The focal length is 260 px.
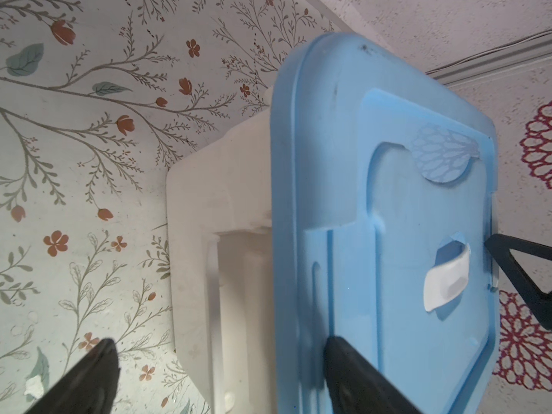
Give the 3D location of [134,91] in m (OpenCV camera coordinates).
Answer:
(-0.126, -0.097, 0.209)

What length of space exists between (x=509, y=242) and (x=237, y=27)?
0.349 metres

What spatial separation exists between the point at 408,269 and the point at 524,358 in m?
0.666

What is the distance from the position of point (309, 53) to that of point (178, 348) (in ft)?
0.811

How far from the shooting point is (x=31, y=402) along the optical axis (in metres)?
0.156

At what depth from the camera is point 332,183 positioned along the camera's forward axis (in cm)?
9.4

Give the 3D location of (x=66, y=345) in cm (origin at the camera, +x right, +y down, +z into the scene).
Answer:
(-16.1, 10.1, 17.2)

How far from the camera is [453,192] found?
20.1 centimetres

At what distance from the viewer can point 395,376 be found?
0.460ft

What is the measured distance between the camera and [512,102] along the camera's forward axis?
64.8 centimetres

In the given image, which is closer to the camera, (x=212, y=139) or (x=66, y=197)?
(x=66, y=197)

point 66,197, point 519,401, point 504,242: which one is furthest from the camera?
point 519,401

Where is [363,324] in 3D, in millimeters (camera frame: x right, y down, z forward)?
(34, 45, 116)

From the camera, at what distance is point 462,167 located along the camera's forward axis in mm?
218

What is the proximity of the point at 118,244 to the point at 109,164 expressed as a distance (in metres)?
0.064

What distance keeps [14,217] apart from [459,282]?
31.4 centimetres

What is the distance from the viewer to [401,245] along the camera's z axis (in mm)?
140

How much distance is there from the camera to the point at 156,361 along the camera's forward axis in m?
0.226

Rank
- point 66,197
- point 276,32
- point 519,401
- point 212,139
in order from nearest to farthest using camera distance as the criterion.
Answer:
point 66,197 < point 212,139 < point 276,32 < point 519,401

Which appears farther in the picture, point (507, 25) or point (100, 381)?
point (507, 25)

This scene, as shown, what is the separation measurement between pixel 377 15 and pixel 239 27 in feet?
1.098

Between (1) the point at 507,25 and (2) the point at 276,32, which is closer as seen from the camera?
(2) the point at 276,32

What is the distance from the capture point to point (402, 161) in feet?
0.452
